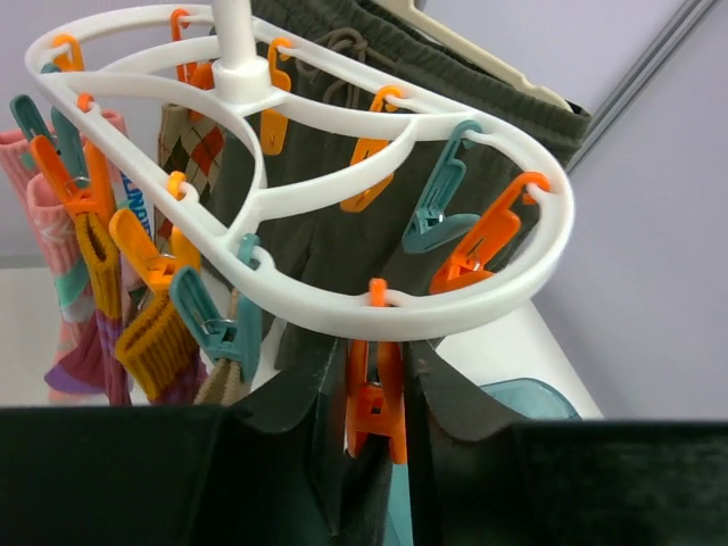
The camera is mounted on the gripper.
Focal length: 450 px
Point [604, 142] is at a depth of 82.3 cm.
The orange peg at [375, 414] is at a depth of 13.1 cm.
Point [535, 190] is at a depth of 14.9 cm.
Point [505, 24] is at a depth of 62.6 cm.
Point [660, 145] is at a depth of 73.6 cm.
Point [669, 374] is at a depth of 74.4 cm.
